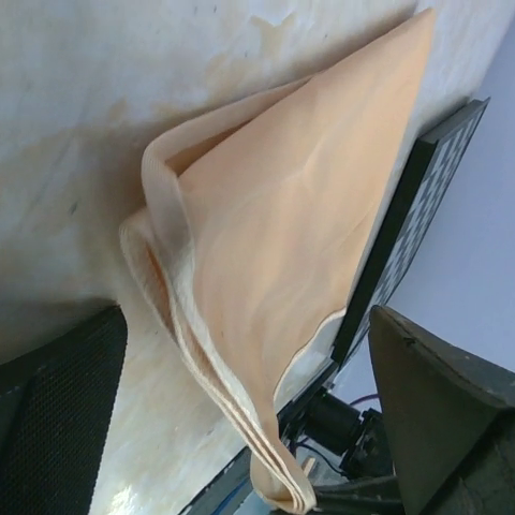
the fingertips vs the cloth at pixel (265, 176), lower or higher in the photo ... lower
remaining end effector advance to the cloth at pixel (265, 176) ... 4.9 cm
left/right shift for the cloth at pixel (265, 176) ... right by 0.7 cm
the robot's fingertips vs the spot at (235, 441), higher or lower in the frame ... higher
